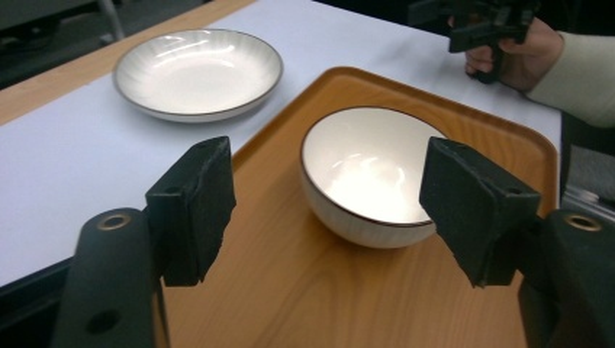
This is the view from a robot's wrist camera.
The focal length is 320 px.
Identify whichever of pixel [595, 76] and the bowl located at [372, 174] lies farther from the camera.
pixel [595, 76]
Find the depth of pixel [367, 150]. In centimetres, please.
27.0
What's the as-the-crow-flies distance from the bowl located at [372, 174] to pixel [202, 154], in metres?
0.197
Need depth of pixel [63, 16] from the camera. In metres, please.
1.853
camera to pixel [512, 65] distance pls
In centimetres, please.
39.6
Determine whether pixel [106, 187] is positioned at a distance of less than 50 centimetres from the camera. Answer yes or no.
yes
